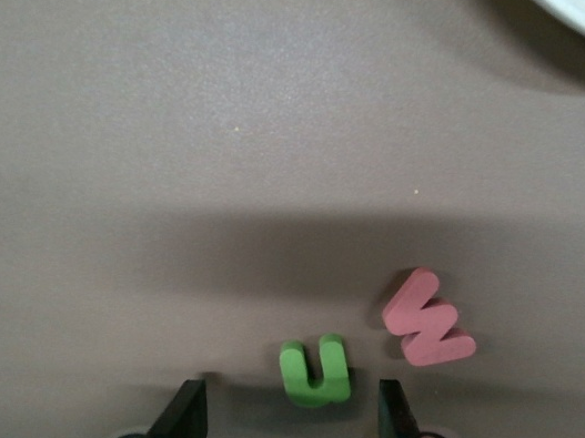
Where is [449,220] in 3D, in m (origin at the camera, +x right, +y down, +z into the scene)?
(0.055, 0.000, 0.148)

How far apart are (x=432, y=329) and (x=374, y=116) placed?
76mm

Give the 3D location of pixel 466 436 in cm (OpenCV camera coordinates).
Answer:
(6.8, 8.5, 15.9)

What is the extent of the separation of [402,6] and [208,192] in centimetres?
8.9

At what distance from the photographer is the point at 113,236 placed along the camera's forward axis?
0.504ft

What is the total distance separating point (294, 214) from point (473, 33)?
0.277ft

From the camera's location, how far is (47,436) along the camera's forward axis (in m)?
0.164

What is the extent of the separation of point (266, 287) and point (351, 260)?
1.25 inches

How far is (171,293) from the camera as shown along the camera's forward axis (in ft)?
0.510

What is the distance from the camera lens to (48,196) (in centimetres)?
15.3

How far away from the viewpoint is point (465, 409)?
15.7 cm

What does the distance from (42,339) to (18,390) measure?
0.023 meters

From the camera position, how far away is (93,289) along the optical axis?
0.156 metres

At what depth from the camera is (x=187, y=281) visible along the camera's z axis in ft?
0.507

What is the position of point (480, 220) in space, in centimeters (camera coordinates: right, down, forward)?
(6.6, 0.0, 14.8)

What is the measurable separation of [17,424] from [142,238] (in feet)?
0.287

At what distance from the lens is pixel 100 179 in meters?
0.151

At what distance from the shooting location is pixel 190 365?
15.9 cm
